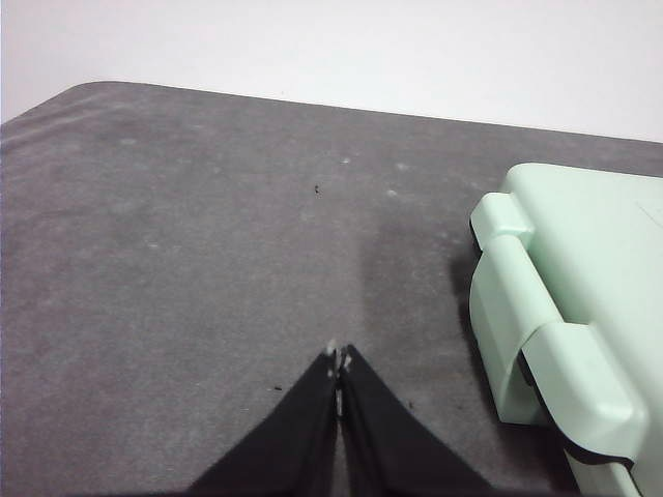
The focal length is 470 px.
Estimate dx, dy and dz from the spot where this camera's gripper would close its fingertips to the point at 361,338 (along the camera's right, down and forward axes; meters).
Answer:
(0.012, 0.026, 0.170)

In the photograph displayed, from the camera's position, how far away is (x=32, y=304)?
0.939 feet

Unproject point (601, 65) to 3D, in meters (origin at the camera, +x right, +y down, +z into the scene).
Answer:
(0.360, -0.252, 0.650)

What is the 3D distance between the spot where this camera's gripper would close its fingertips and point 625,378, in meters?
0.118

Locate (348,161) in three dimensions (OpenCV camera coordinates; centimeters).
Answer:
(1.0, -9.8, 52.3)

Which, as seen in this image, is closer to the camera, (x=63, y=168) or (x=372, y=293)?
(x=372, y=293)

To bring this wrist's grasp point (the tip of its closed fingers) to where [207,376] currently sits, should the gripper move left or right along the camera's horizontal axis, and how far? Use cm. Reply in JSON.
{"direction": "left", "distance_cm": 7.3}

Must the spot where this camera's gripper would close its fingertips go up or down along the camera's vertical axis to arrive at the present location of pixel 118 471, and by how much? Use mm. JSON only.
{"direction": "down", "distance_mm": 68}

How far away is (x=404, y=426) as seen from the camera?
0.081 meters

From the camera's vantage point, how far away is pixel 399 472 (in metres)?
0.069

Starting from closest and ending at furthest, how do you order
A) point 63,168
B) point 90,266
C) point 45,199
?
point 90,266 < point 45,199 < point 63,168

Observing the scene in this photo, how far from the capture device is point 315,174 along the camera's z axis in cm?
48.3

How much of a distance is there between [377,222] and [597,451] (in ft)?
0.890

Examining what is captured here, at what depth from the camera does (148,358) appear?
0.860 ft

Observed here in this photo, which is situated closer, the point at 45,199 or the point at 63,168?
the point at 45,199

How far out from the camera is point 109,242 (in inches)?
13.67

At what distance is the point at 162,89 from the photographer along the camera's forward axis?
66.2 cm

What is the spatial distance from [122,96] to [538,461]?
62.2 cm

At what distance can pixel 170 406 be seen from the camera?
0.781ft

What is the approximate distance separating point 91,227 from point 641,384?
359 millimetres

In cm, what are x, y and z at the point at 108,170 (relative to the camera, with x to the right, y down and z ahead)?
(-21.5, -7.3, 43.9)

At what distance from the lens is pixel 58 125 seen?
51.4 centimetres

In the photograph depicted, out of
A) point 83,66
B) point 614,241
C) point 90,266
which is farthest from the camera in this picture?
point 83,66

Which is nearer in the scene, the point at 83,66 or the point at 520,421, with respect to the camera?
the point at 520,421

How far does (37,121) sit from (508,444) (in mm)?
555

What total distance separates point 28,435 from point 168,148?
1.119ft

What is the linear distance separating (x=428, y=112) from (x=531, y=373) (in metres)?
0.547
